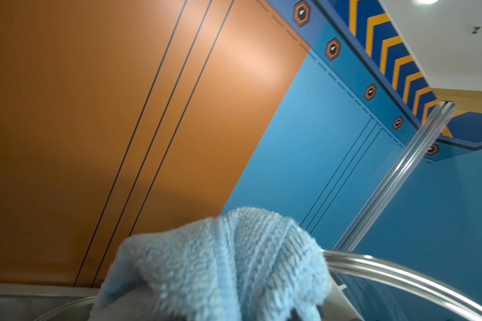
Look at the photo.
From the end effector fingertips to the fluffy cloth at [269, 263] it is 31 mm.
